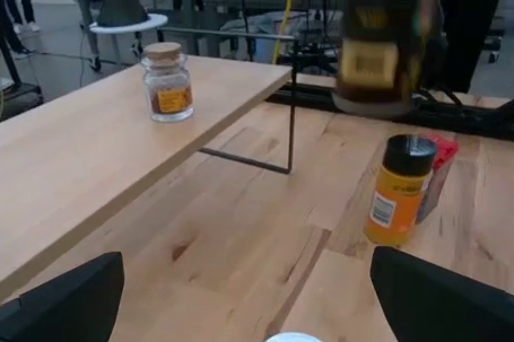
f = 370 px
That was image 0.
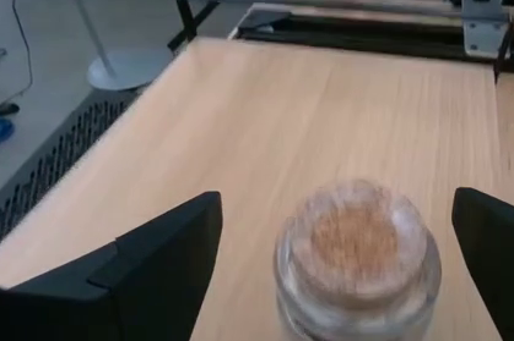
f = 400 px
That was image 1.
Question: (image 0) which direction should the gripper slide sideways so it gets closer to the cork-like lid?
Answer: left

